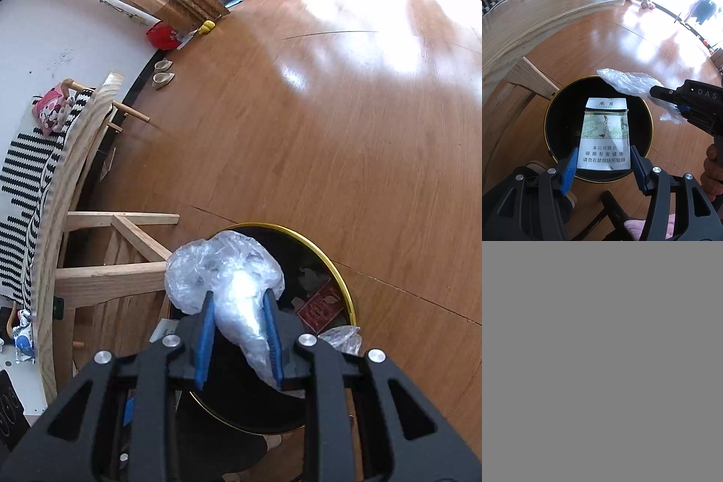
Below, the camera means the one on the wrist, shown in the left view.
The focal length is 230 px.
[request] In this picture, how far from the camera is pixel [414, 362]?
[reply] 0.282 m.
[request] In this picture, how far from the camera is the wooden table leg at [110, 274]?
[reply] 0.261 m.
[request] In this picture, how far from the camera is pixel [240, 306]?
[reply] 0.114 m.
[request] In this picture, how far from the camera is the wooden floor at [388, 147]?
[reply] 0.389 m.
